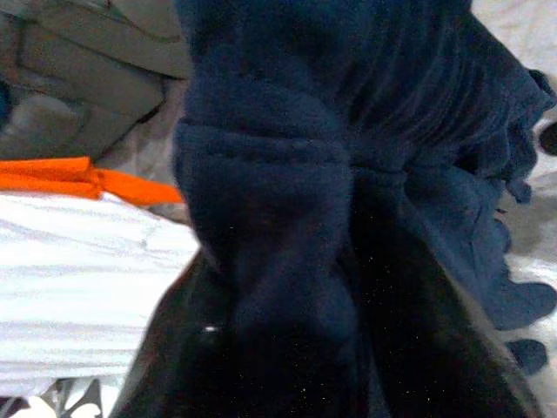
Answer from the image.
Tell me how far it is between the point at <318, 239> and the point at <7, 255>. I need it in centimetres.
76.9 cm.
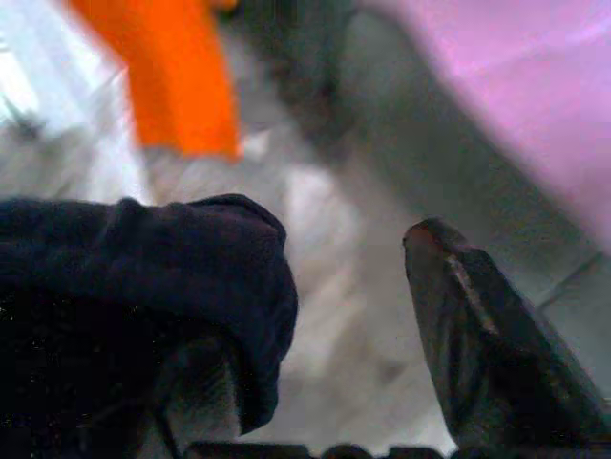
Tell me how far it is between the point at <316, 318> and the point at <201, 169>. I need it in centimetres.
48.1 cm.
